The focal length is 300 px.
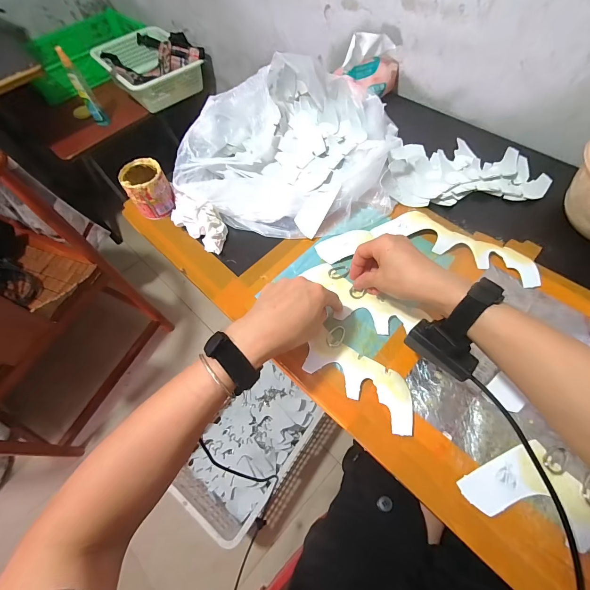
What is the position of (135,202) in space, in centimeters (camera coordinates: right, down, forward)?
(-25.4, -14.8, 48.0)

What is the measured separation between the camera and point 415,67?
23.44 inches

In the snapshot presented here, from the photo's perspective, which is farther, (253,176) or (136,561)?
(136,561)

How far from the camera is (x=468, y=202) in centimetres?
49.4

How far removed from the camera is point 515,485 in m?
0.304

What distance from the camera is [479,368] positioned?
1.206 ft

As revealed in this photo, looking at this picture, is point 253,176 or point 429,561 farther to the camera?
point 253,176

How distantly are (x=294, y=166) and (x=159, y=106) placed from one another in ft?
2.770

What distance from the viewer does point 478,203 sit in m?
0.491

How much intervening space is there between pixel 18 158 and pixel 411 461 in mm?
1646

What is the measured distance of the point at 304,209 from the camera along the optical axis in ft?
1.515

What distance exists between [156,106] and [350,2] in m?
0.761

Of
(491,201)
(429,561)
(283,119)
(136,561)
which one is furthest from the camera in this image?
(136,561)

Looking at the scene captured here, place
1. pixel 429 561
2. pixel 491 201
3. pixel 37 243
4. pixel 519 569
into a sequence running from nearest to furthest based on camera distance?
pixel 519 569 → pixel 429 561 → pixel 491 201 → pixel 37 243

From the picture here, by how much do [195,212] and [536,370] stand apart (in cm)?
45.3

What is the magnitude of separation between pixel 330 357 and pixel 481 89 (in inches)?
22.17

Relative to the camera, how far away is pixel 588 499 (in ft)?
0.960

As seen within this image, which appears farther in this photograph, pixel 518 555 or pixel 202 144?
pixel 202 144

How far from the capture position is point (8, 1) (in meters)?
1.089

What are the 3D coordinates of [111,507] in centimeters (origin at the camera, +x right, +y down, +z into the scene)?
(-13.5, 15.6, 22.2)

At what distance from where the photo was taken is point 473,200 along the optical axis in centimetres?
49.6

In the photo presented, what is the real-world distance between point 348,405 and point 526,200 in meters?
0.436

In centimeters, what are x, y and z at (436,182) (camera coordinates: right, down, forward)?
(23.4, -18.6, 49.7)
